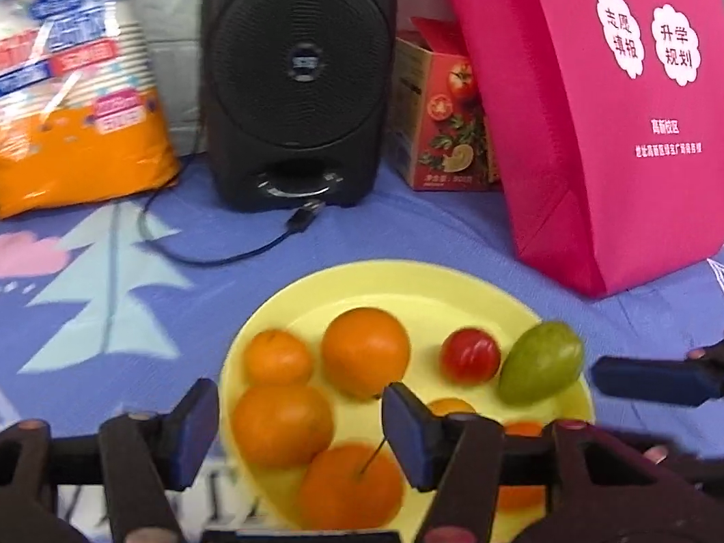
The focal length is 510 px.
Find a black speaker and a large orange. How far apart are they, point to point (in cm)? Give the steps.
Black speaker: pixel (300, 44), depth ~ 29.6 cm
Large orange: pixel (365, 352), depth ~ 22.2 cm
Gap in the image plane ~ 17.8 cm
Depth gap = 29.6 - 22.2 = 7.4 cm
Straight-line distance = sqrt(gap in the image plane**2 + depth gap**2) = sqrt(17.8**2 + 7.4**2) = 19.3 cm
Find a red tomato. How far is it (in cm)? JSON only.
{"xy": [469, 355], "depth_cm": 24.0}
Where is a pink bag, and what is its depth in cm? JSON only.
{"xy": [608, 44], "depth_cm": 28.4}
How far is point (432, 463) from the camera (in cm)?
10.0
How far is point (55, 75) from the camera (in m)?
0.30
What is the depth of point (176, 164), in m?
0.37
